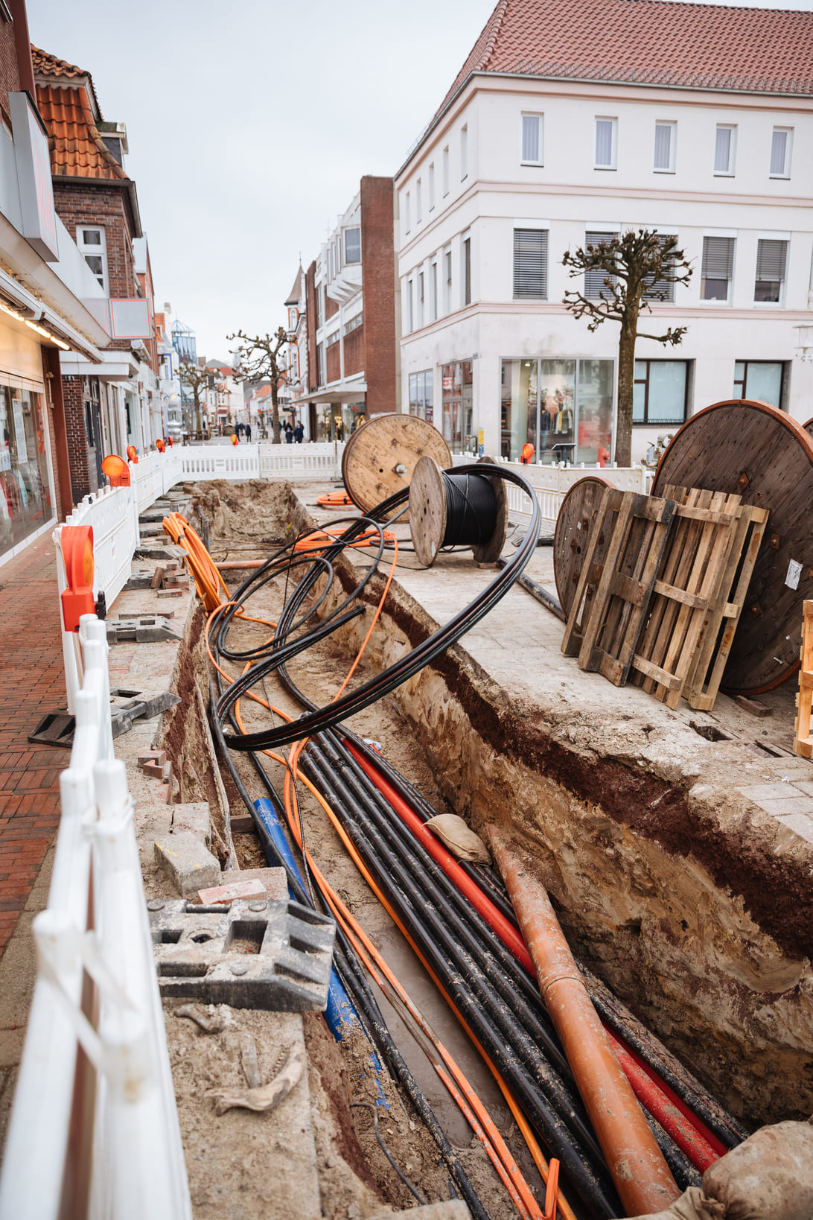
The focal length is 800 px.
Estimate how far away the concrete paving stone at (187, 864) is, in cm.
356.4
